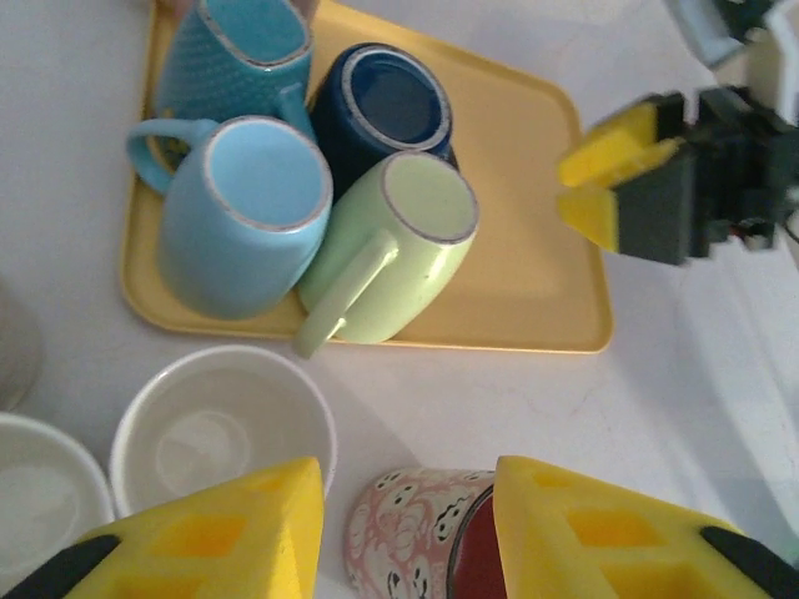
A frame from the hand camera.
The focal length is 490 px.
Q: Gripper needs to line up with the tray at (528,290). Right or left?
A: right
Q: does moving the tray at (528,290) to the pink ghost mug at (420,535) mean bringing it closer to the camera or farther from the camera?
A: closer
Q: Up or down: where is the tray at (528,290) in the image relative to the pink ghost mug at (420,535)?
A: up
